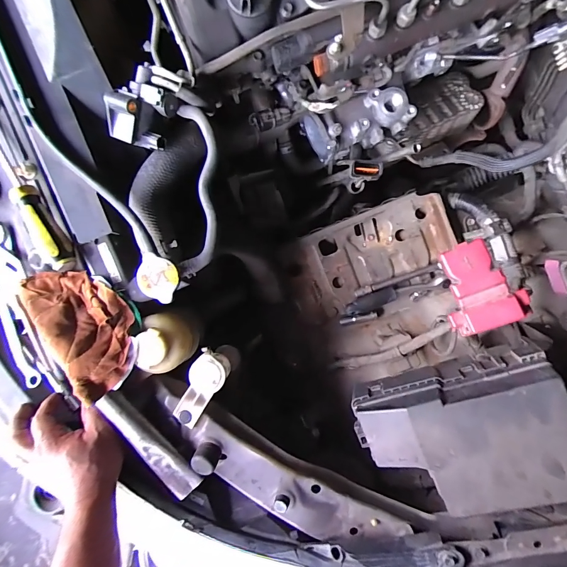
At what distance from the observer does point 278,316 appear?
59.7cm

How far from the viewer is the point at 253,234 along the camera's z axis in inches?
21.99

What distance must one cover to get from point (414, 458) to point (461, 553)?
0.335ft

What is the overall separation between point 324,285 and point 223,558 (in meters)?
1.447

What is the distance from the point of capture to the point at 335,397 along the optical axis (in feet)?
1.898

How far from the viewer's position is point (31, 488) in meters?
1.199

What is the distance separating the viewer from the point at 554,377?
35.4 cm

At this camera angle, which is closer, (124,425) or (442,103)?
(124,425)

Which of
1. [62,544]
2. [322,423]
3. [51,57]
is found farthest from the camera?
[322,423]

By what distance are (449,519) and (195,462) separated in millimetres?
314

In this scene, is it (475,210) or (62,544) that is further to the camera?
(475,210)

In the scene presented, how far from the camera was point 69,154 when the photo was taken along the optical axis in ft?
1.293

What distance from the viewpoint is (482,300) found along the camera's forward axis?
0.389 meters

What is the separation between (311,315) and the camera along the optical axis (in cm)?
61.1

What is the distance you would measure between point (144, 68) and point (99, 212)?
16.5 cm

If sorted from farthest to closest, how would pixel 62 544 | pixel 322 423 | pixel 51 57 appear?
pixel 322 423, pixel 51 57, pixel 62 544

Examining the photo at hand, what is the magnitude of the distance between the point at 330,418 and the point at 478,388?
24.7 cm

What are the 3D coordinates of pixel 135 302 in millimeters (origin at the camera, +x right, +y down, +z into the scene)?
(-179, 23, 427)

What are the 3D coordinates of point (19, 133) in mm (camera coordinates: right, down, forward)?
(-313, -177, 417)

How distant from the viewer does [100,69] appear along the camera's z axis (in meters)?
0.399

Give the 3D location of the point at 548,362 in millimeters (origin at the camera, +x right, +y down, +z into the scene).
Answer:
(286, 85, 381)

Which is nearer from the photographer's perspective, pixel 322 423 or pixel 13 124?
pixel 13 124

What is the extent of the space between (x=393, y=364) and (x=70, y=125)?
537mm
